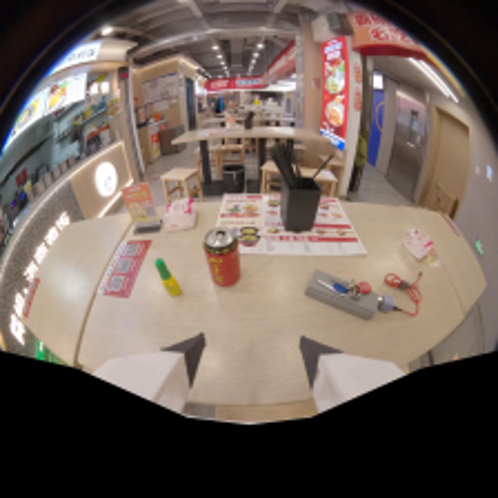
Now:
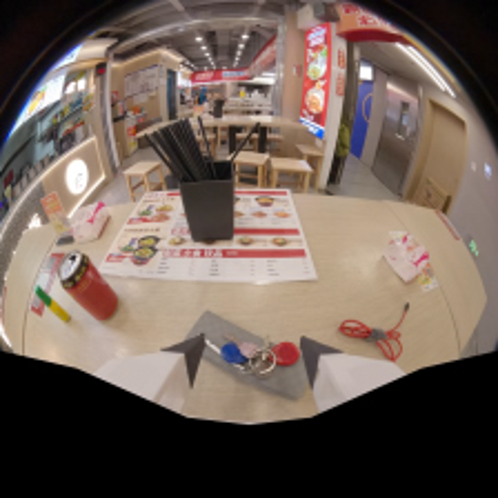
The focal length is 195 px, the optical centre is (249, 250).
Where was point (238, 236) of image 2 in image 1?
[315, 228]
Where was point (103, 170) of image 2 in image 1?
[130, 174]
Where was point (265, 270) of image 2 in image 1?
[337, 249]
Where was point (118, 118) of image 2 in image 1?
[141, 125]
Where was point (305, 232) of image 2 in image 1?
[354, 226]
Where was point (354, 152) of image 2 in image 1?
[370, 161]
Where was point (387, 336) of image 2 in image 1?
[411, 287]
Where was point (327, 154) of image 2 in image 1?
[348, 164]
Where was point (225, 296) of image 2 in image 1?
[319, 263]
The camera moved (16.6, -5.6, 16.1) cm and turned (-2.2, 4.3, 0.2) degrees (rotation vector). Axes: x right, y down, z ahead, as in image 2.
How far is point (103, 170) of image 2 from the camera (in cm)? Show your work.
In image 1: (130, 174)
Lens distortion: too large to triangulate
Depth by eye ≈ 207.2 cm
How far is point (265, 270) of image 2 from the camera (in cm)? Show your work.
In image 1: (337, 249)
Lens distortion: too large to triangulate
Depth by eye ≈ 31.9 cm
